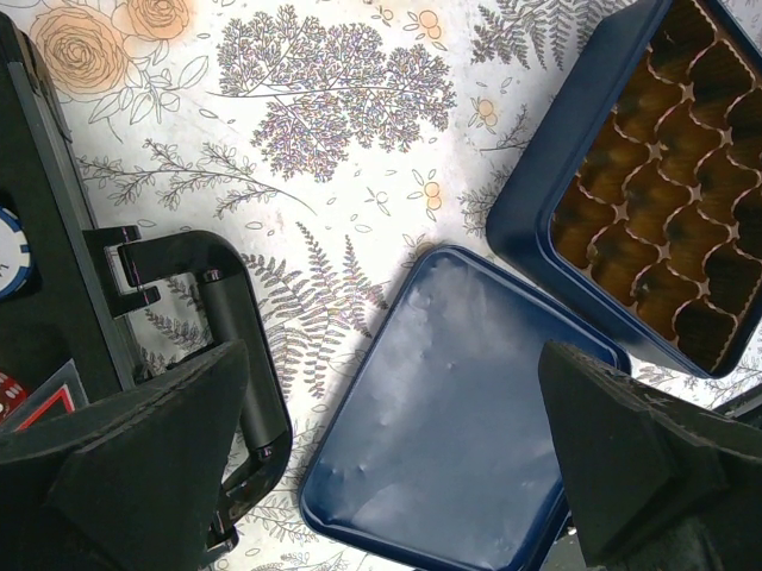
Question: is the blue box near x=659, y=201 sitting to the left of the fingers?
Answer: no

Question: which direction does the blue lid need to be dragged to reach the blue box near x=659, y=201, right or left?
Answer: right

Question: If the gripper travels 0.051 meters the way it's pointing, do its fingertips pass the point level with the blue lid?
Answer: yes

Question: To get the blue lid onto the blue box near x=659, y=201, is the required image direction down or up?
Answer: up

